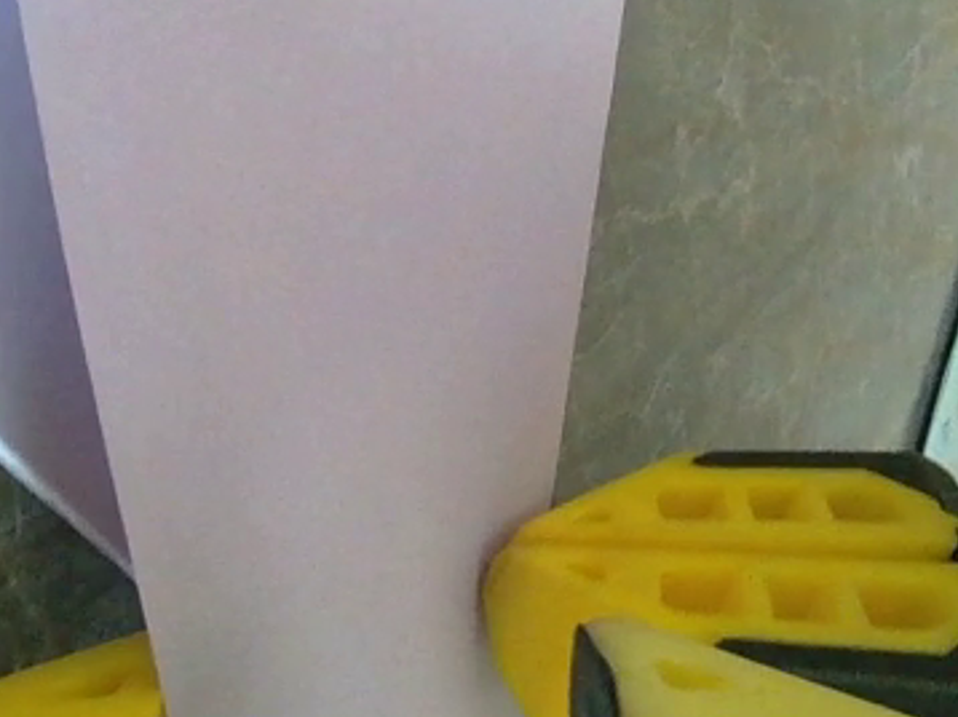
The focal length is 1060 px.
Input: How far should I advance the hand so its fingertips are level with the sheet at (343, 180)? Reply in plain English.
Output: In the gripper's forward direction, the gap from the tips to the sheet at (343, 180) measures 1.6 in.
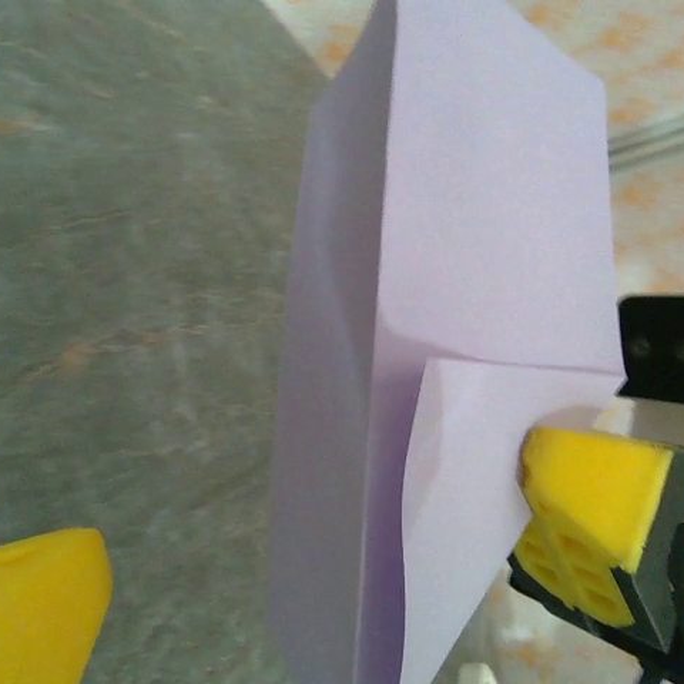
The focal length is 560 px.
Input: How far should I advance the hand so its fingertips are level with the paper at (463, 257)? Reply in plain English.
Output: In the gripper's forward direction, the gap from the tips to the paper at (463, 257) measures 2.5 in.
